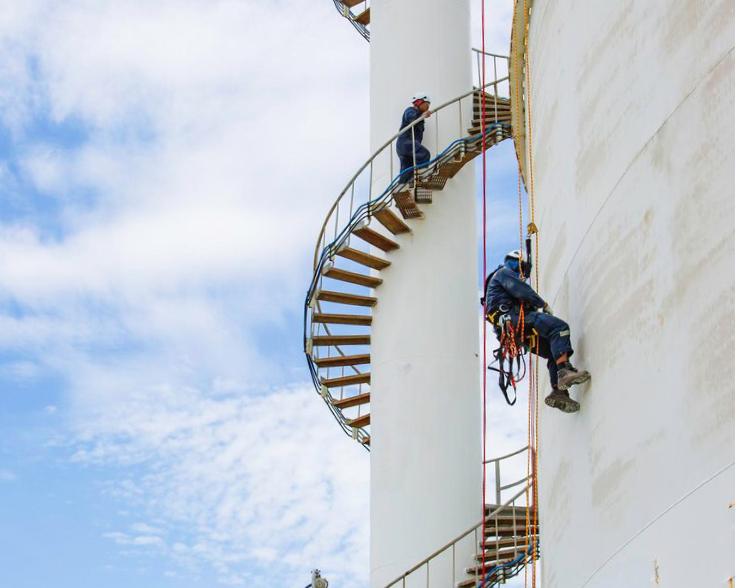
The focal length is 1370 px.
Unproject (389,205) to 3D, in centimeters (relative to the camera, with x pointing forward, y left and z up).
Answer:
(2306, -36, 149)

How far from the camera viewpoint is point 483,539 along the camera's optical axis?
19016mm

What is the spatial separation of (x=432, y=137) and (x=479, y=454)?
5.54m

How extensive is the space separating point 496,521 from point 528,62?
8.32 meters

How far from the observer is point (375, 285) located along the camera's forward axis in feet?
76.8

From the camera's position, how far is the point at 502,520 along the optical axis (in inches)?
867

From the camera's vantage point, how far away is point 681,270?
33.4 feet

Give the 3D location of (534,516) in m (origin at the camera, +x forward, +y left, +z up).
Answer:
(20.55, -2.50, -3.34)

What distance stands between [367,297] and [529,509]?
6.31 meters

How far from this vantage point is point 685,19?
10.6 meters

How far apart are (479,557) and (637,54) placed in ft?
38.3

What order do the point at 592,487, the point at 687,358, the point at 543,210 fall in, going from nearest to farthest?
1. the point at 687,358
2. the point at 592,487
3. the point at 543,210

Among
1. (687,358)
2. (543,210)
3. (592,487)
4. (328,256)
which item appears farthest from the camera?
(328,256)

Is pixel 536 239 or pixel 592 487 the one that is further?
pixel 536 239

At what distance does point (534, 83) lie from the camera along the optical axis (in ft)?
52.6

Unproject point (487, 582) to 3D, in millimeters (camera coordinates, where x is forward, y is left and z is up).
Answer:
(21234, -1860, -4466)

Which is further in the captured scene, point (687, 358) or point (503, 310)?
point (503, 310)

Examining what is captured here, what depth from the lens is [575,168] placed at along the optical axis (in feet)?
43.5

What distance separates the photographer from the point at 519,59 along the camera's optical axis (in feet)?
55.7

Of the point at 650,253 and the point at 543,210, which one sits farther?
the point at 543,210

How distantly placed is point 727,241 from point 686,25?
6.55 feet

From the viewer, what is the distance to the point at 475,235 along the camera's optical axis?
2377cm

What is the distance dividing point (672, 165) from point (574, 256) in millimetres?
2550
